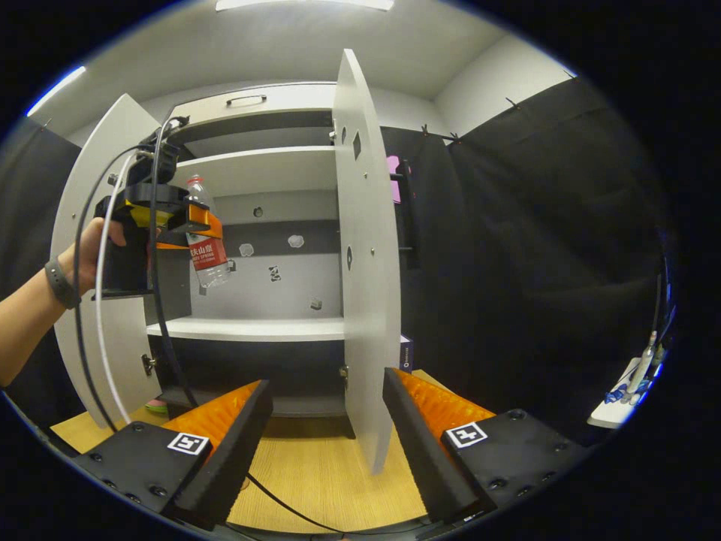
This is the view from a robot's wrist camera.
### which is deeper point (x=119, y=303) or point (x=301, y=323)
point (x=301, y=323)

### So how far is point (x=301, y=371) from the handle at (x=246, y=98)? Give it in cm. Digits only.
99.0

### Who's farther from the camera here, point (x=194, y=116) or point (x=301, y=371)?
point (x=301, y=371)

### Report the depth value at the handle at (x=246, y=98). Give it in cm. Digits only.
44.7

